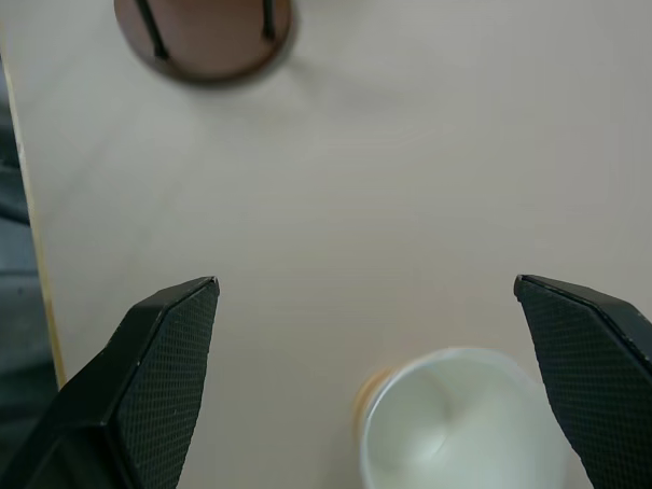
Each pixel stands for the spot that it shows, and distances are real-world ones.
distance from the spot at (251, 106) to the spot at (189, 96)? 0.038 m.
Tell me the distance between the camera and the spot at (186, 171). 0.250 m.
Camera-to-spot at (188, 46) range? 0.263 m.
